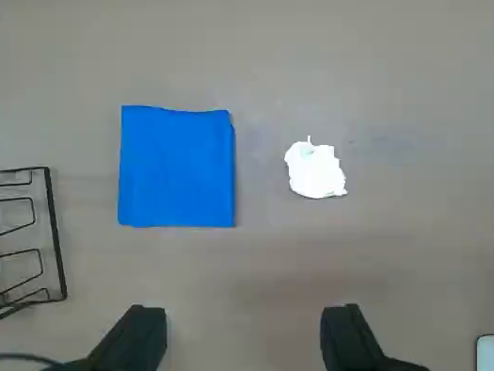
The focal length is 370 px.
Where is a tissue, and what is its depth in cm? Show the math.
Location: (315, 169)
Edges: (308, 135), (320, 197)
Size in pixels = sqrt((320 - 308)^2 + (197 - 135)^2) = 63 px
Real size ≈ 10.1 cm
Depth = focal length * real size / size in pixels = 370 * 10.1 / 63 = 59.3 cm
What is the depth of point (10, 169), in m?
0.593
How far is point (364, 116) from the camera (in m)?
0.582
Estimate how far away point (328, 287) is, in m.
0.603
